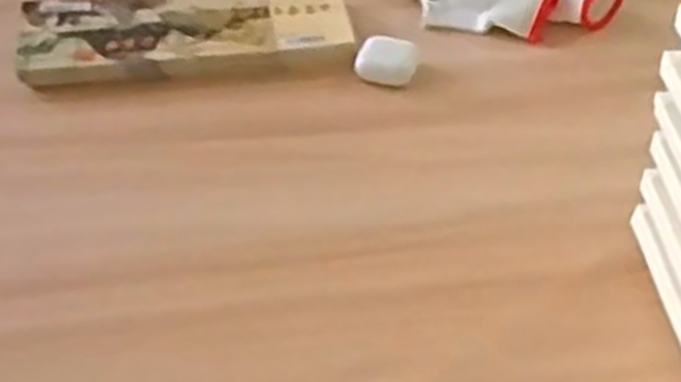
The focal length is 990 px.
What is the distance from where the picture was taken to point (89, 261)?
0.681 metres

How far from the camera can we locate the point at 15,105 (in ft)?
2.598

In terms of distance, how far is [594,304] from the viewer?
0.643 meters

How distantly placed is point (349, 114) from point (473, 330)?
22.6 centimetres

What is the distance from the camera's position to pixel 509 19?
2.802 feet

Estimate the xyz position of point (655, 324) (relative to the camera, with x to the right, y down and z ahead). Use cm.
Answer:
(20.5, 8.7, 62.2)

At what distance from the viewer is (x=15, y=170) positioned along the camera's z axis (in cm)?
74.8

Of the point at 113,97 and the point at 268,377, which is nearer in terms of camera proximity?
the point at 268,377

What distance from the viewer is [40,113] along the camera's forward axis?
0.787m

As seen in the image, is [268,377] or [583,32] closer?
[268,377]

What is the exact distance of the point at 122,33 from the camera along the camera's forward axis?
825mm

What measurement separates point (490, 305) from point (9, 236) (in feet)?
1.072

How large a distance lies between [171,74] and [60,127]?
3.62 inches

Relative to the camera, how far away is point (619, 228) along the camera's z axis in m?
0.686

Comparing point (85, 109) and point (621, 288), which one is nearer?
point (621, 288)

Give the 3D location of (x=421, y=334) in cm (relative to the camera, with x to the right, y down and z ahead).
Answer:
(5.2, 9.3, 63.1)

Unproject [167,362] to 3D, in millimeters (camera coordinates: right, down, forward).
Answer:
(-103, 104, 613)

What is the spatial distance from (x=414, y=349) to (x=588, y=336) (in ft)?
0.373

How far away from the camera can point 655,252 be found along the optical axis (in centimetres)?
62.9

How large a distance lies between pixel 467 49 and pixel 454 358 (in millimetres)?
325

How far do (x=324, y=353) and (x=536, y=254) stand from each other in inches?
6.63
